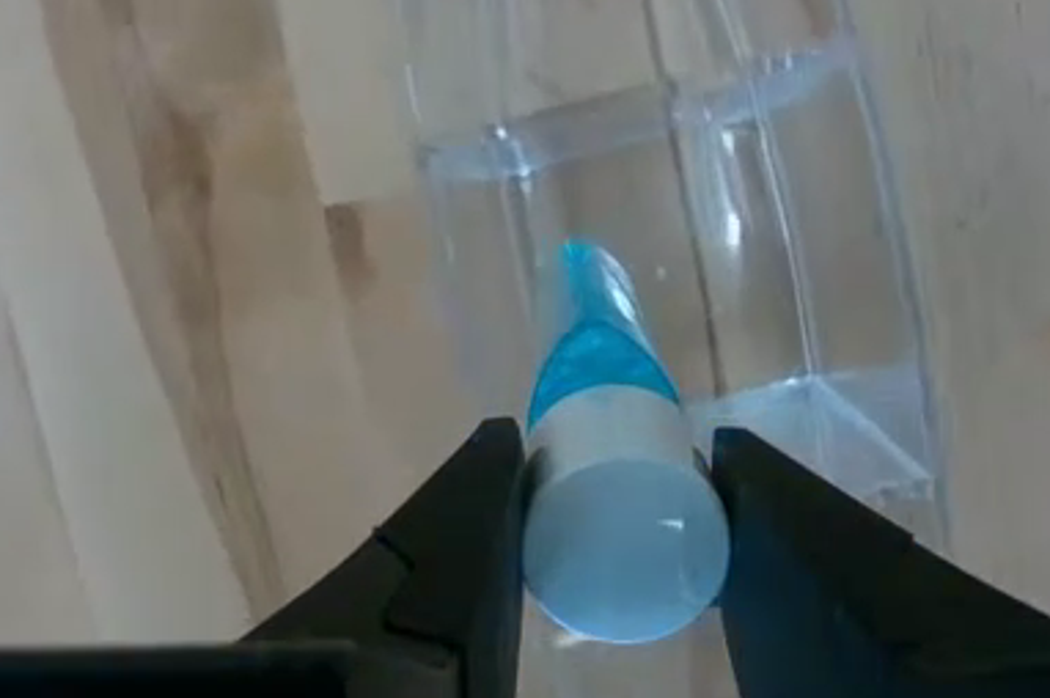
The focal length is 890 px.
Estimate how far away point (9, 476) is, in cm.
24.3
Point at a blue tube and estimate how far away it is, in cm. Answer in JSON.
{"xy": [606, 465], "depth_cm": 8.9}
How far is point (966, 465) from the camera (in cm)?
22.3
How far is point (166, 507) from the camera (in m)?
0.239
